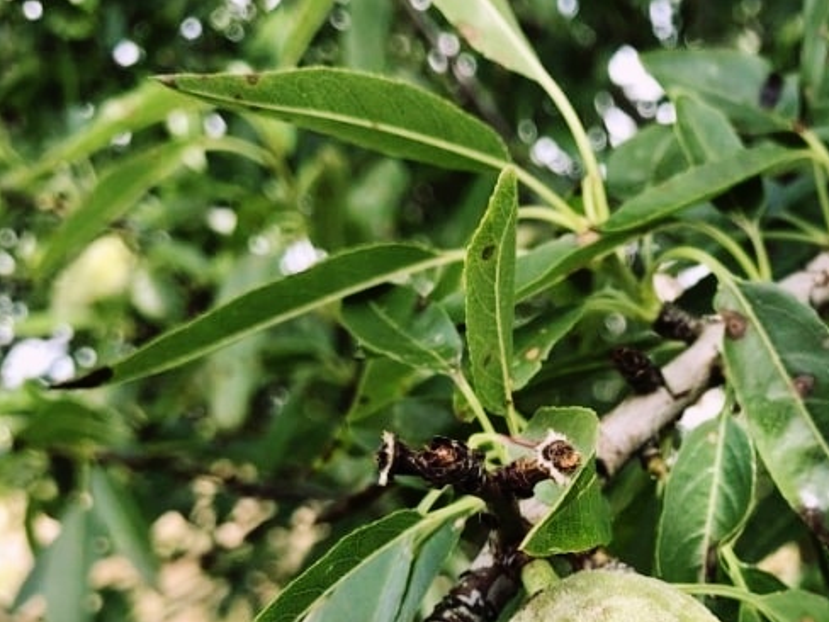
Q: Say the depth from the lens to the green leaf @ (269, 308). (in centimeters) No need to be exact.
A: roughly 21 cm
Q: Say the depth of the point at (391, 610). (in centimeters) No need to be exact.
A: roughly 20 cm
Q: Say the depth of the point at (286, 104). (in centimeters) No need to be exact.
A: roughly 20 cm
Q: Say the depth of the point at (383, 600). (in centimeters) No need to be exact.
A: roughly 20 cm
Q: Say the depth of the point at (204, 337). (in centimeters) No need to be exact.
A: roughly 21 cm
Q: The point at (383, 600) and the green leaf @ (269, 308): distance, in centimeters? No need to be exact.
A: roughly 4 cm
